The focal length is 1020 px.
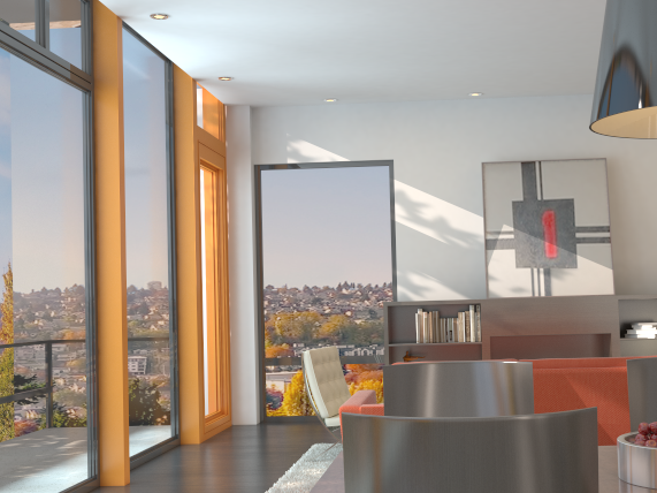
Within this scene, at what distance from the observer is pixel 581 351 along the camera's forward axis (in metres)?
9.16

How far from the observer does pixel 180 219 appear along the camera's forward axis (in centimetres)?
890

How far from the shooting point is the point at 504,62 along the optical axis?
8540 mm

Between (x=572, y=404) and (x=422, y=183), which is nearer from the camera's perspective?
(x=572, y=404)

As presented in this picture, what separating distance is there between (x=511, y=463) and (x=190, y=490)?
5116mm

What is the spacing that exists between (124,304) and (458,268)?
13.2 ft

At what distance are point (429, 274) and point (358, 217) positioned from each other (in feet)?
3.03

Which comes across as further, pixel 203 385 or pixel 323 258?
pixel 323 258

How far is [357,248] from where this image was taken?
1021 cm

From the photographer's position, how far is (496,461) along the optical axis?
174 centimetres

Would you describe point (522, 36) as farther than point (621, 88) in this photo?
Yes

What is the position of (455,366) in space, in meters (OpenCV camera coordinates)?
(0.42, 0.39, 3.32)

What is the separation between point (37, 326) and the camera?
6.03 metres

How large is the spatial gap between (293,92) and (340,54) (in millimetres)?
1513

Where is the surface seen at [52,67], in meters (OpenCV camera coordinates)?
(-1.66, -1.08, 6.30)

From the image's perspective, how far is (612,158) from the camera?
987cm

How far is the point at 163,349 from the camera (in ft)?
27.9

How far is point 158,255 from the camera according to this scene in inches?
333

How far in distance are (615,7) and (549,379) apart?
9.62 feet

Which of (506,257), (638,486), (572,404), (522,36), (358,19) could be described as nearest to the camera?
(638,486)

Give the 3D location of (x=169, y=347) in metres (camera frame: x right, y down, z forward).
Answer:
(-1.33, 0.85, 8.69)

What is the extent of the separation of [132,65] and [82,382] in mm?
2599

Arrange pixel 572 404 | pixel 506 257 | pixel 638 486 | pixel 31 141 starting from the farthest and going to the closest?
pixel 506 257
pixel 31 141
pixel 572 404
pixel 638 486
